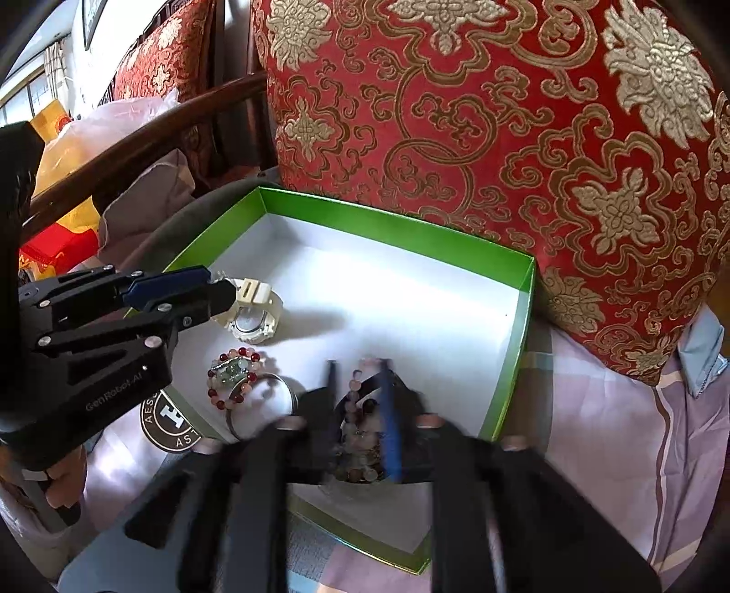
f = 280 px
Input: How long would a straight line from pixel <296, 64> to pixel <601, 287> be in metres?
Output: 0.263
Input: I want to know how far the green box located at <511, 365> is from the camera. (in metres)
Output: 0.139
